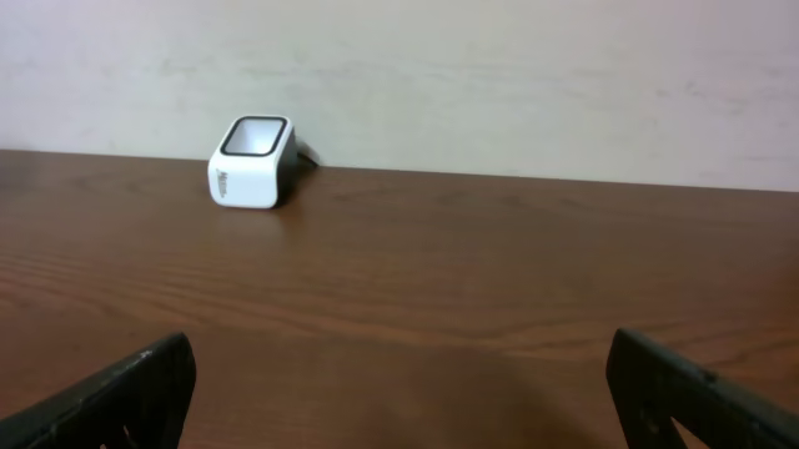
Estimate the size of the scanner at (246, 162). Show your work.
Physical size ≈ 10.8 cm
Edge pixels: (209, 162), (296, 162)
Size in pixels = 296 - 209 = 87 px
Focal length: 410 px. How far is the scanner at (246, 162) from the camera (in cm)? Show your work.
Distance from the camera = focal length × physical size / size in pixels = 410 × 10.8 / 87 = 50.9 cm
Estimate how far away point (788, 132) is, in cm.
50.7
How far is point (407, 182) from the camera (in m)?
0.563
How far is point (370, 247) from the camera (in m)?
0.426
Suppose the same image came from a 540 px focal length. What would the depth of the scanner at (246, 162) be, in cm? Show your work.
Distance from the camera = focal length × physical size / size in pixels = 540 × 10.8 / 87 = 67.0 cm
